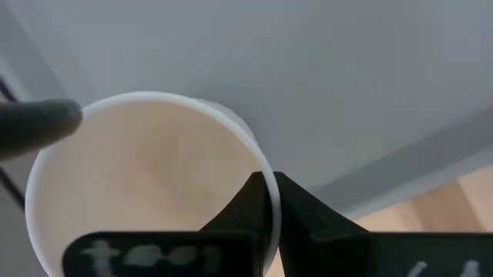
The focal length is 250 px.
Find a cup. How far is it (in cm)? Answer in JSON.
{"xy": [156, 161], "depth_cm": 13.8}
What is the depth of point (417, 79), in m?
0.147
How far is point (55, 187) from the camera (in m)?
0.103
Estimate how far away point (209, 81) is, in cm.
17.1
